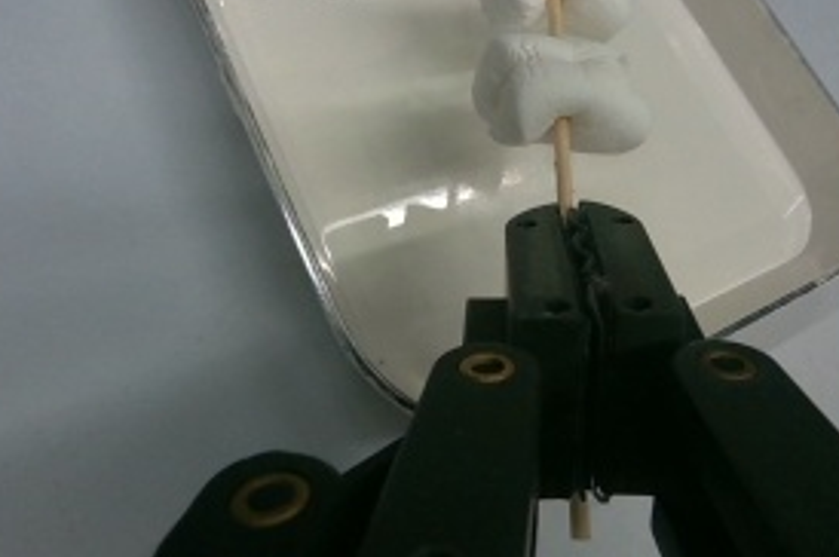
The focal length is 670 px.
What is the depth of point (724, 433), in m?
0.06
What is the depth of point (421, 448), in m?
0.06
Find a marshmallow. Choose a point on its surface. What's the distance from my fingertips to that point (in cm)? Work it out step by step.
Where the fingertips would meet: at (561, 283), depth ≈ 11.4 cm
Marshmallow: at (546, 78), depth ≈ 10.3 cm
Forward = object depth − fingertip depth = 10.3 − 11.4 = -1.1 cm
Right of the fingertips ≈ -0.3 cm
Down from the fingertips ≈ -3.2 cm
Straight-line distance = √(forward² + right² + down²) = √((-1.1)² + (-0.3)² + (-3.2)²) = 3.4 cm
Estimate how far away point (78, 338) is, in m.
0.11
